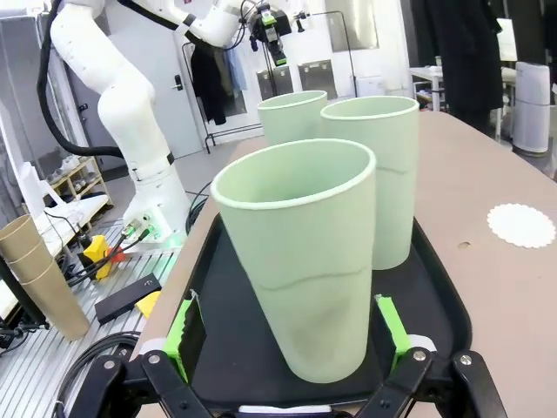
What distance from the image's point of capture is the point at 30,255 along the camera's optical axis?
40.0 cm

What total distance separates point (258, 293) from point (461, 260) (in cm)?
23.2

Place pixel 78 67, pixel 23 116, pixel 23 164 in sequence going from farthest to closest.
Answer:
pixel 23 116, pixel 23 164, pixel 78 67

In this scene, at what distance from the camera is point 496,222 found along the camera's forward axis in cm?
32.8

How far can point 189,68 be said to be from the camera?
11.693ft

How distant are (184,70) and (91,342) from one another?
3830 millimetres

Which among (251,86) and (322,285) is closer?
(322,285)

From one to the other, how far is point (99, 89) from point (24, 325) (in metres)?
0.530

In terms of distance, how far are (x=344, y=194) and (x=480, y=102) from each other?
2064 mm

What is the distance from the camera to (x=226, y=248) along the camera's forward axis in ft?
1.291

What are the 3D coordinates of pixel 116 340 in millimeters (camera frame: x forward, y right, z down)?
(458, -285, 211)

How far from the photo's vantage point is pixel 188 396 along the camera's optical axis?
0.247ft

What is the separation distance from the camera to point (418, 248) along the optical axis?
12.45 inches

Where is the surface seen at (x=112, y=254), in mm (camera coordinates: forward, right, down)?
(652, -392, 86)

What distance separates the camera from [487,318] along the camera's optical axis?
0.740 ft

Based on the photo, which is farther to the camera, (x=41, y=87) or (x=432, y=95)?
(x=432, y=95)

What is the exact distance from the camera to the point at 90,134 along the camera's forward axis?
4175 mm

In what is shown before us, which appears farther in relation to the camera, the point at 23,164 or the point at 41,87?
the point at 23,164

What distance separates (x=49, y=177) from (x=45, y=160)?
41.4cm

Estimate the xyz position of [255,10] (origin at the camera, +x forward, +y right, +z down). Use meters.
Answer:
(0.604, -0.062, -0.464)

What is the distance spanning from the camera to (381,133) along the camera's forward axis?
0.227m

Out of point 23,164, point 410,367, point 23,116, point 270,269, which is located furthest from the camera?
point 23,116

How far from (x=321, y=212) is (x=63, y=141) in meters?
0.752
